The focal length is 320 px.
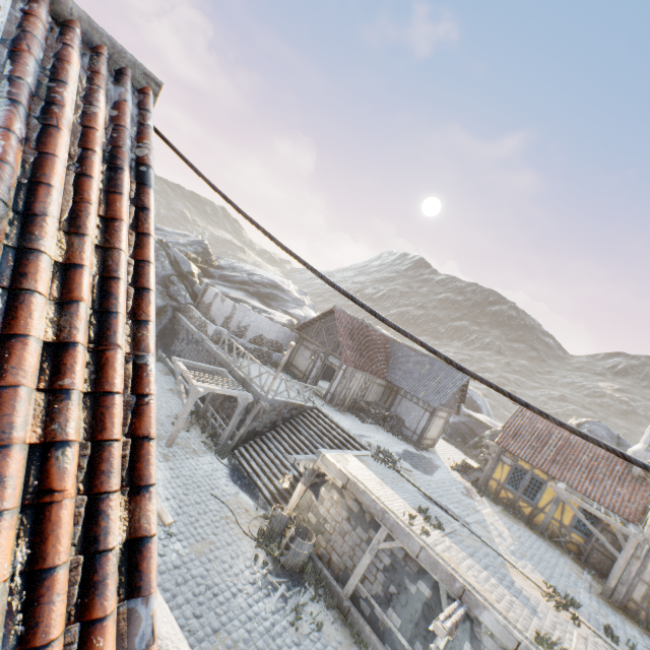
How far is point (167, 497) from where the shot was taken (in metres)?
11.5

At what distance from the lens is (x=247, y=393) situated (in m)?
16.3

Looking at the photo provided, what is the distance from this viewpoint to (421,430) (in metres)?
22.4

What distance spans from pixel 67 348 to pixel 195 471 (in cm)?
1421

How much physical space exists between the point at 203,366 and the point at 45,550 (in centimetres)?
1689

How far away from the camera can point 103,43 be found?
8.07 ft

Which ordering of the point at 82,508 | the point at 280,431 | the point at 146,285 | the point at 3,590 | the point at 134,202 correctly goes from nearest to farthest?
the point at 3,590, the point at 82,508, the point at 146,285, the point at 134,202, the point at 280,431

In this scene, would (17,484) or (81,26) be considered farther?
(81,26)

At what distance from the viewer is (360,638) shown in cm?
973

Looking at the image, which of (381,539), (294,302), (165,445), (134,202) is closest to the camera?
(134,202)

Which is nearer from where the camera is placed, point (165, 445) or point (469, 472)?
point (165, 445)

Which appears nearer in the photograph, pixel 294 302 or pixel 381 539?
pixel 381 539

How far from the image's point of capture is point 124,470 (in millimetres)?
1558

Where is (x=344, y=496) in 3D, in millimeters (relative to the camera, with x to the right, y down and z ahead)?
(746, 6442, 12234)

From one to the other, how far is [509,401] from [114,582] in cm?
8036

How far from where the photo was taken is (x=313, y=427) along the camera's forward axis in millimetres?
17984

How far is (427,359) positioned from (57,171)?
83.5 feet

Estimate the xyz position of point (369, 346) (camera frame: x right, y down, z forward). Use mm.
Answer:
(3292, 1627, 24219)

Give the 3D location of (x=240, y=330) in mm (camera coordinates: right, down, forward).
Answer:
(-5965, 393, 22859)

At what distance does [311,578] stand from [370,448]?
6.66 m

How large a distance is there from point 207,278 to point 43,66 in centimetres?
3478

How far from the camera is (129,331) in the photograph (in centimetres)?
184

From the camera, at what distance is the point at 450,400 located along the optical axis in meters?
23.4
